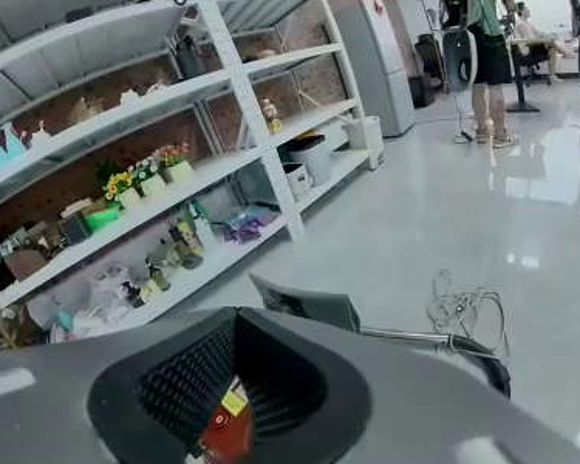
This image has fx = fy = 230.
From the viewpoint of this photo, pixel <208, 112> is 1.4 meters away.
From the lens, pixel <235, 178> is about 1.7 meters away.
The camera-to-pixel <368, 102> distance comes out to 2.3 meters.
